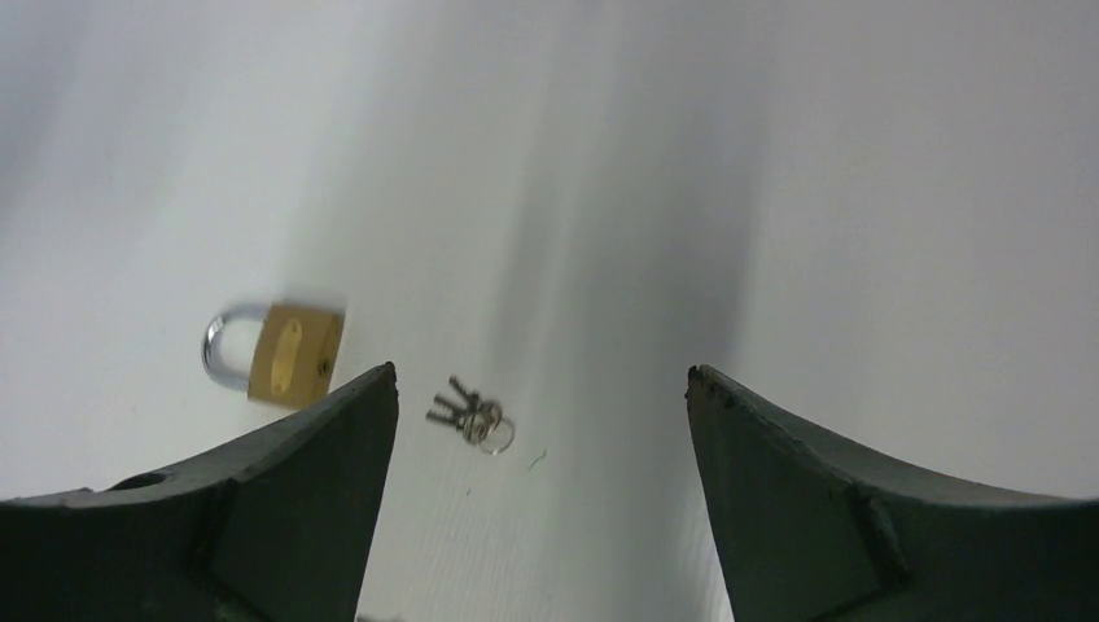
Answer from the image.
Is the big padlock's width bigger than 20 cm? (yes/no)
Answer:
No
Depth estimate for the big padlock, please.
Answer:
The camera is 36.2 cm from the big padlock.
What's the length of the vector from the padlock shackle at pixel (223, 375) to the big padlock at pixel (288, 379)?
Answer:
About 6.6 cm.
